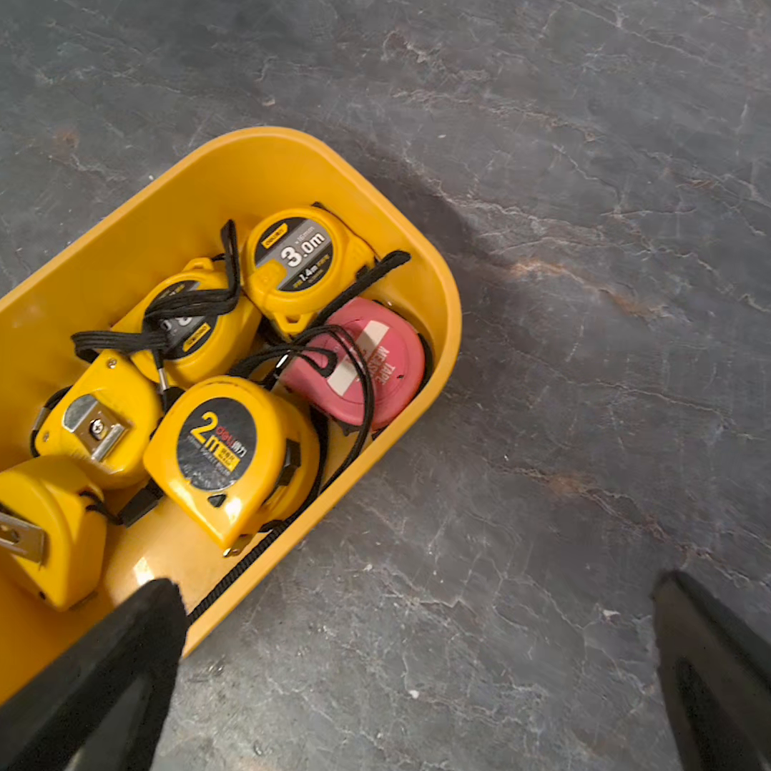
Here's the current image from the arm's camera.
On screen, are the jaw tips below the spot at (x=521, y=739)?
No

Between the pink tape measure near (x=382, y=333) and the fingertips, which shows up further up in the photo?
The pink tape measure near (x=382, y=333)

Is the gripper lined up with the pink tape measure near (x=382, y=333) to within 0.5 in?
No

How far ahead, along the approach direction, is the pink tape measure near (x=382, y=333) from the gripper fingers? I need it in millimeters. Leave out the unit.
157

